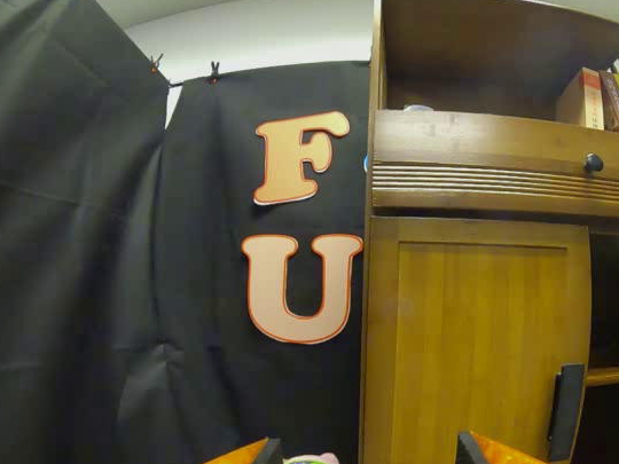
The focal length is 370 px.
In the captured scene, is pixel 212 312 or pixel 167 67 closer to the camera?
pixel 212 312

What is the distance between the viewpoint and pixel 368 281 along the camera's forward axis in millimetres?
401

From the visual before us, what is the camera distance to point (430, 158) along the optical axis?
1.354 feet

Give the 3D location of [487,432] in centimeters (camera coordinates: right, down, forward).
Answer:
(20.4, 26.6, 33.2)

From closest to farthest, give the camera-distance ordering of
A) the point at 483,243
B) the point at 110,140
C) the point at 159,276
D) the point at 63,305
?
the point at 483,243
the point at 63,305
the point at 110,140
the point at 159,276

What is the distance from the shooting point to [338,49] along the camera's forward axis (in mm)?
1182

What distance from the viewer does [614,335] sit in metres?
0.565

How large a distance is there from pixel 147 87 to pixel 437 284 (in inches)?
41.85

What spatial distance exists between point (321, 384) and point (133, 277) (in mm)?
583

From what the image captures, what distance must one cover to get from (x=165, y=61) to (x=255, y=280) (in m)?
1.145

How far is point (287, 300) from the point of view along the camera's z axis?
0.942 metres

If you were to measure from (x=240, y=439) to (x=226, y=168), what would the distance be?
0.916 metres

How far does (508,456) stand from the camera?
9.5cm

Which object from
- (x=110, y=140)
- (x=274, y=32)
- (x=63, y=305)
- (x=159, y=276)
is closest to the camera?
(x=63, y=305)

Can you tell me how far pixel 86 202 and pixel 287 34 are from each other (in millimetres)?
1048

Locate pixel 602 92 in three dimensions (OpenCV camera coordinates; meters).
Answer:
(0.582, -0.365, 0.532)

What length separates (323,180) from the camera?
99.9 centimetres

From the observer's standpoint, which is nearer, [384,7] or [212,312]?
[384,7]

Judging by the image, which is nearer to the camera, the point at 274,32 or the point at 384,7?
the point at 384,7

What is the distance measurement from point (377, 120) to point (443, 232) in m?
0.182

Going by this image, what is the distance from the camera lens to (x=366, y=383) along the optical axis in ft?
1.223

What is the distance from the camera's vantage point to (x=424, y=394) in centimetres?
35.9

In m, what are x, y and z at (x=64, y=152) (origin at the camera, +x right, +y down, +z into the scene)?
(-0.531, -0.208, 0.647)
